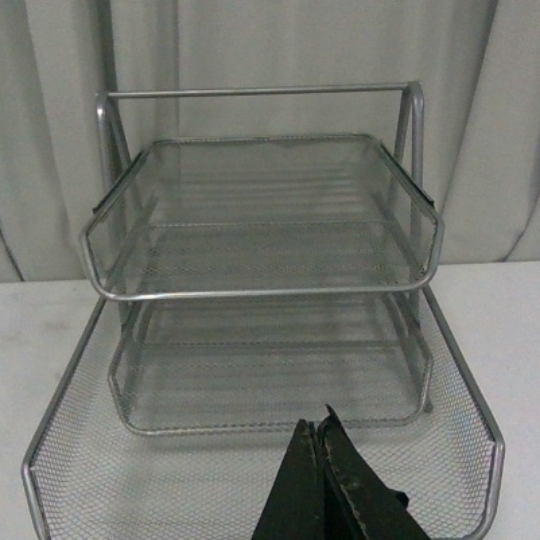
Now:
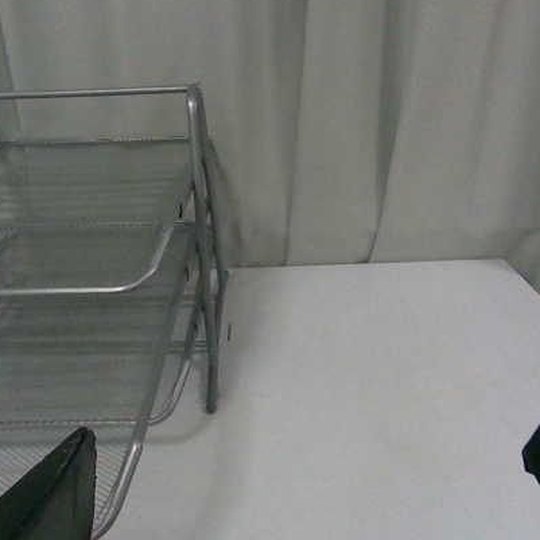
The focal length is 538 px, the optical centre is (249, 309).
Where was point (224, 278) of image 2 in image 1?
hidden
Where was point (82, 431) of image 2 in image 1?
on the gripper
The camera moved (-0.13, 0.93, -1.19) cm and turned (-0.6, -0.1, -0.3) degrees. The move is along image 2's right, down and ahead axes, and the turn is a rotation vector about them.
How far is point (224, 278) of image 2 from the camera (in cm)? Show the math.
Match in image 1: hidden, so can't triangulate
Depth by eye ~ 70.1 cm
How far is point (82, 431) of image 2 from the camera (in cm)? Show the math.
Match in image 1: it moves with the camera, so can't triangulate
Depth by eye ~ 9.6 cm
